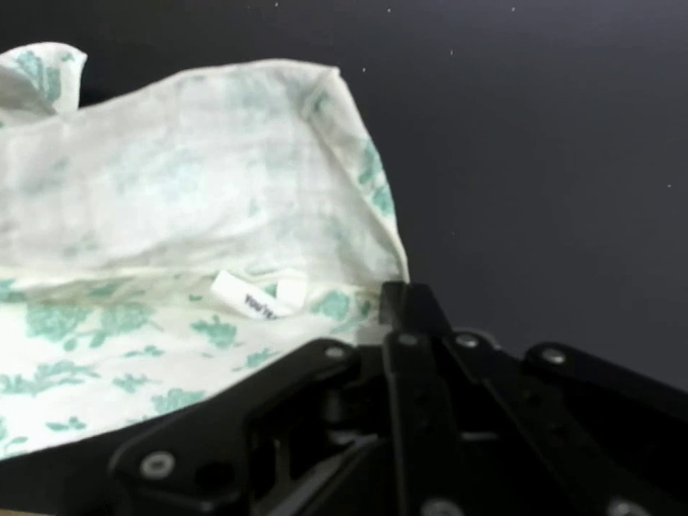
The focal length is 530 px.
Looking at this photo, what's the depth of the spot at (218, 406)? 10.0 centimetres.
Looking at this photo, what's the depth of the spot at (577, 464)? 8.1 centimetres.
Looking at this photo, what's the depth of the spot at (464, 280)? 31.8 centimetres.
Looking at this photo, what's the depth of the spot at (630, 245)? 30.5 centimetres.
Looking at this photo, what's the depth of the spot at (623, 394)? 11.0 centimetres.
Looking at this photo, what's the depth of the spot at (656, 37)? 26.9 centimetres.
